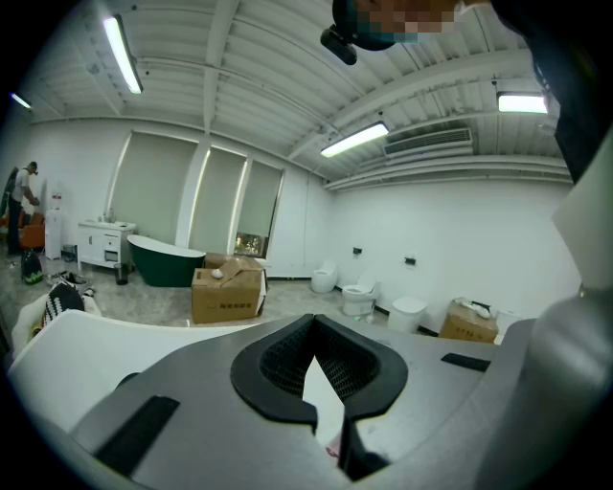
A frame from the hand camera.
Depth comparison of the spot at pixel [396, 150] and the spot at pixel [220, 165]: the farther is the spot at pixel [220, 165].
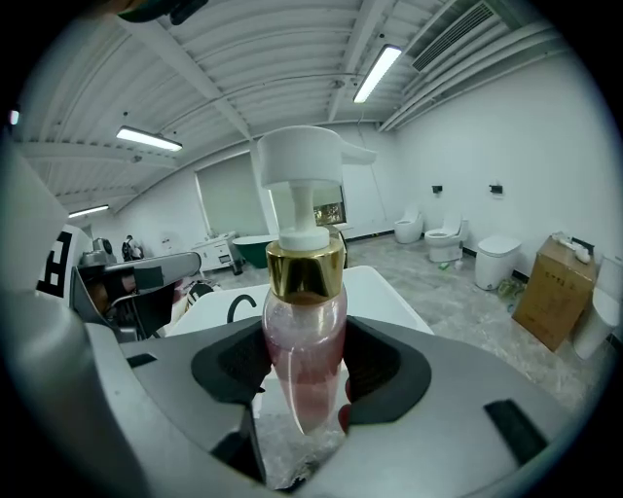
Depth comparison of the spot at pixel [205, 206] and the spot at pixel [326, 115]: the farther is the spot at pixel [205, 206].
